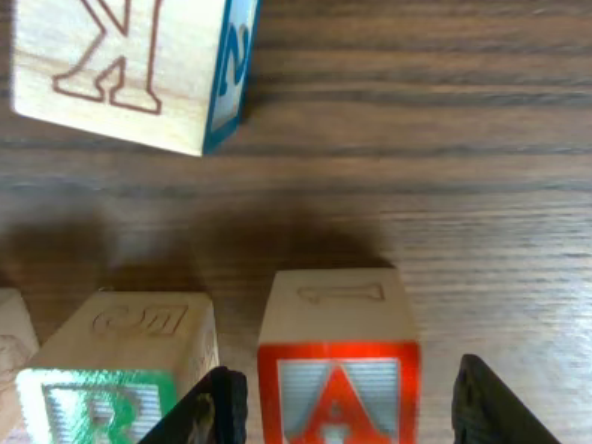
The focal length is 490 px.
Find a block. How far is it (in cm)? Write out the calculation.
Pixel: (340, 367)
Endpoints: (259, 369), (419, 369)
Apparent span = 419 − 259 = 160 px
Physical span ≈ 3.0 cm
Distance from the camera = focal length × physical span ÷ apparent span = 490 × 3.0 ÷ 160 = 9.2 cm
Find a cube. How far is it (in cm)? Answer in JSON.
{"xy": [120, 362], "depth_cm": 9.2}
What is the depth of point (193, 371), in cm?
10.1
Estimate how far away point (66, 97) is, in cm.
7.4
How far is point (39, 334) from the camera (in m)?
0.124
